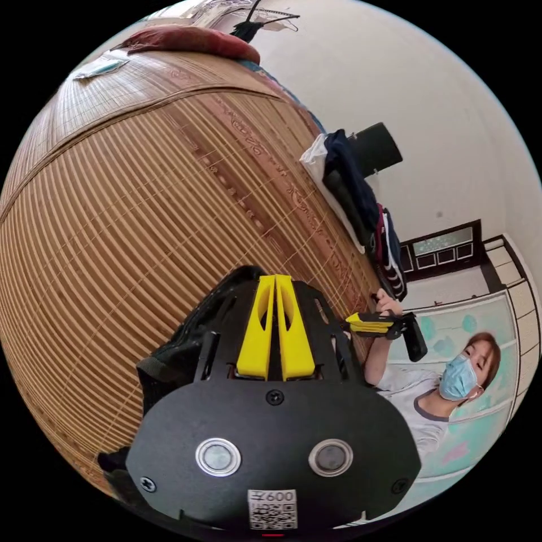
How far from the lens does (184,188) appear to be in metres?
0.192

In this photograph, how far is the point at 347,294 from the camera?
40.2cm

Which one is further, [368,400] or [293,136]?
[293,136]

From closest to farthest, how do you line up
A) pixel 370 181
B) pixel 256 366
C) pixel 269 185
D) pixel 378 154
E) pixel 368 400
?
pixel 368 400 < pixel 256 366 < pixel 269 185 < pixel 378 154 < pixel 370 181

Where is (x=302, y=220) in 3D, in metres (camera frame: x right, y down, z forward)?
(0.060, -0.115, 0.315)

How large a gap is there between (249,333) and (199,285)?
0.485 feet

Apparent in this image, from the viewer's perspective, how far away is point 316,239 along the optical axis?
0.336 m

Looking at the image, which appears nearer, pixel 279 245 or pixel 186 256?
pixel 186 256

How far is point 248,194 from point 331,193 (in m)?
0.259

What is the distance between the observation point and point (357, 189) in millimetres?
357

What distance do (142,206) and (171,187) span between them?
5.2 centimetres

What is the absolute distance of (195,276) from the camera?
0.194 meters

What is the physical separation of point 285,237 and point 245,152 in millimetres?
183

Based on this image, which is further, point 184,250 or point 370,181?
point 370,181

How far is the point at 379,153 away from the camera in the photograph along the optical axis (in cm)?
143.0

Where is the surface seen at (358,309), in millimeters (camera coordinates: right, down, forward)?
(261, 103, 439)

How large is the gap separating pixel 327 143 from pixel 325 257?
384mm

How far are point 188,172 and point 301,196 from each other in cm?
22.9

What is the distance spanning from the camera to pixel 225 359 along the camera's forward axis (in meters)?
0.064

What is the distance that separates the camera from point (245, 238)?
25.3 centimetres

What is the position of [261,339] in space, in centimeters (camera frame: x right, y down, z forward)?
(-0.6, 3.1, 7.5)

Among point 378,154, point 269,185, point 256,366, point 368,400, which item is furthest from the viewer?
point 378,154

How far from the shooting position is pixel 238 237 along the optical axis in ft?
0.801
